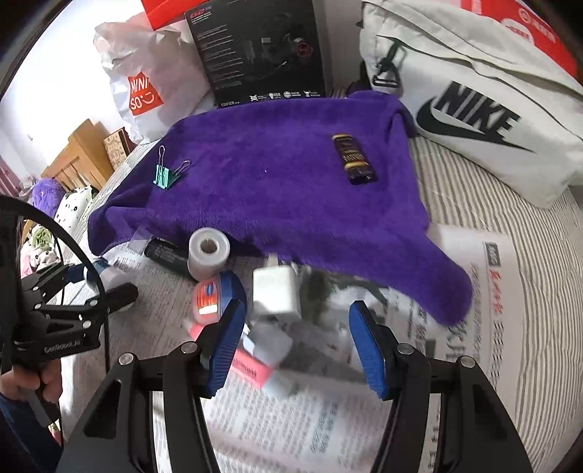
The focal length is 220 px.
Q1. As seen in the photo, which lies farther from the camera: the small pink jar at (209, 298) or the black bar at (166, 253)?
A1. the black bar

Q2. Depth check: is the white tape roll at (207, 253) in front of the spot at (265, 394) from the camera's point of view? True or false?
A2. false

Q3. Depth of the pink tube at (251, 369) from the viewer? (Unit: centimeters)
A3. ~11.5 centimeters

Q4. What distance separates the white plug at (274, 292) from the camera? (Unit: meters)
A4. ~0.125 meters

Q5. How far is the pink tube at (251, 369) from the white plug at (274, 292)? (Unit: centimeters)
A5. ~4.9 centimeters

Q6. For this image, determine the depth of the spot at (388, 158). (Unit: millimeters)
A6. ~189 millimeters

